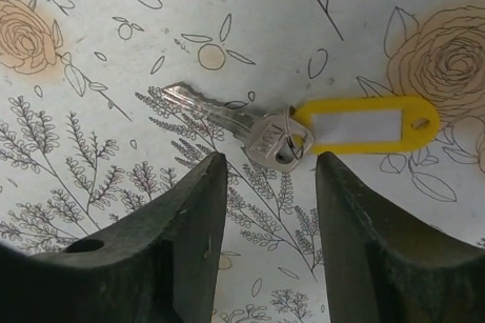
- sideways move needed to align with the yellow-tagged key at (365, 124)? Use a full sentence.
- The side offset from the fingertips to the yellow-tagged key at (365, 124) works out to 1.3 in to the right.
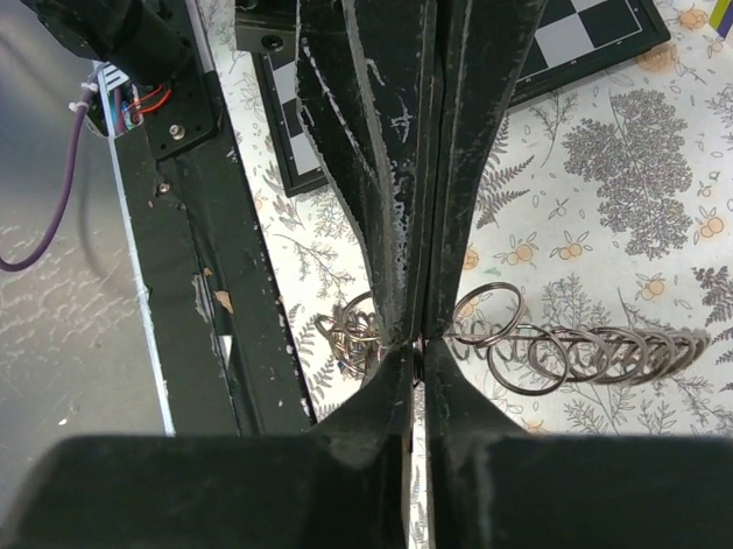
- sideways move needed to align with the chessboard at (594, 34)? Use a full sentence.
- The side offset from the fingertips to the chessboard at (594, 34) works out to 5.1 in to the right.
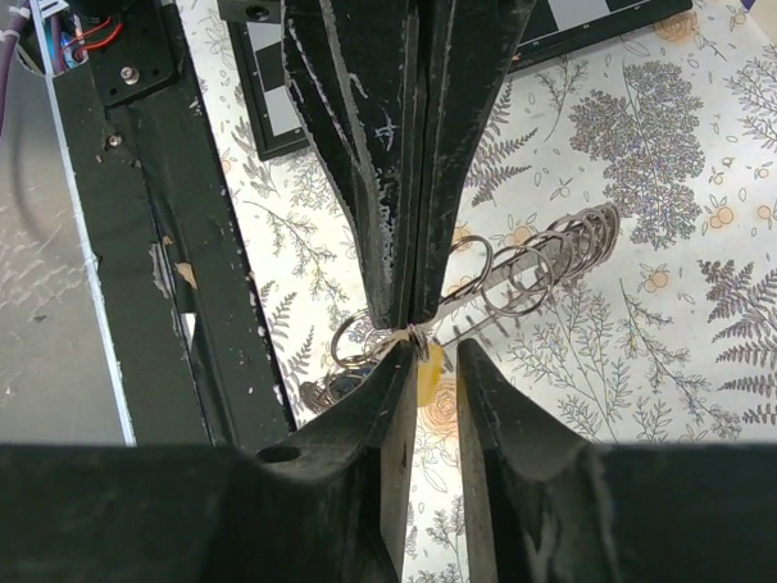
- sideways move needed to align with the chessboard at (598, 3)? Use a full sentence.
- The side offset from the fingertips to the chessboard at (598, 3) works out to 4.3 in to the right.
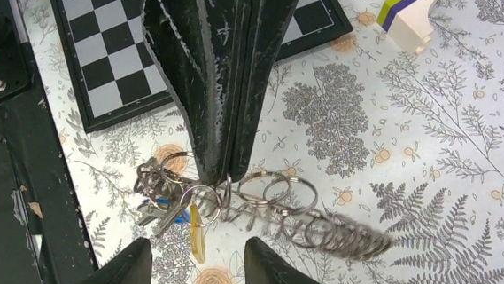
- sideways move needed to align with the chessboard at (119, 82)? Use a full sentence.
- The side offset from the fingertips to the chessboard at (119, 82) works out to 3.6 in to the left.
